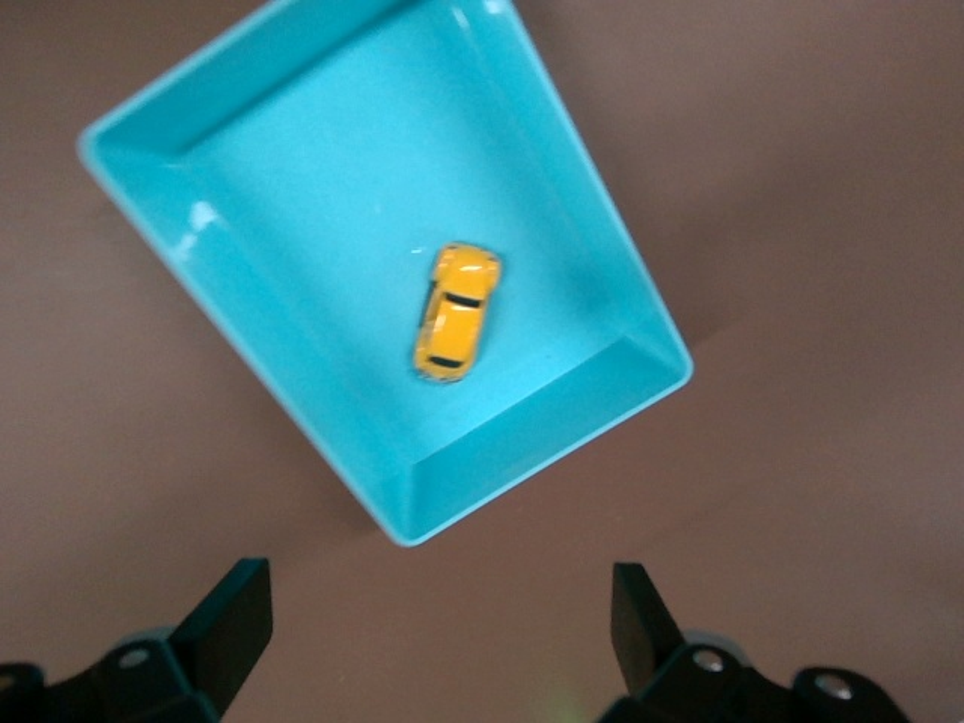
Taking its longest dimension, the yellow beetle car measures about 0.106 m.
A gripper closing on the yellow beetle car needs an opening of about 0.046 m.
